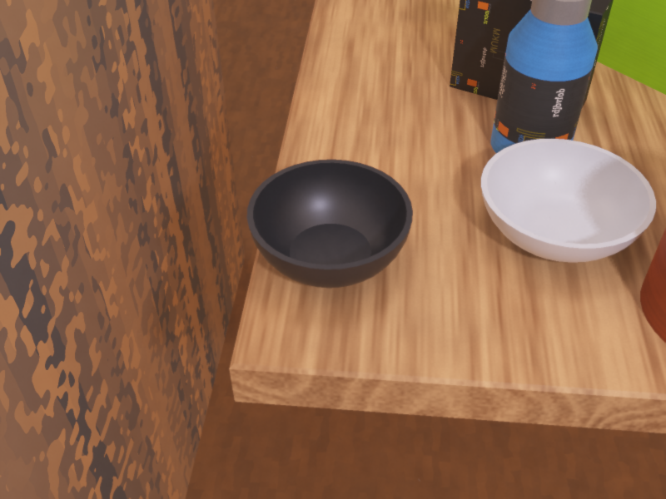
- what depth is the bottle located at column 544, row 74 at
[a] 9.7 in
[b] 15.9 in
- [b] 15.9 in
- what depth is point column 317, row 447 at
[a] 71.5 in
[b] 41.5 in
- [b] 41.5 in
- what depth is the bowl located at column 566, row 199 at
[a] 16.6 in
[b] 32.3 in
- [a] 16.6 in
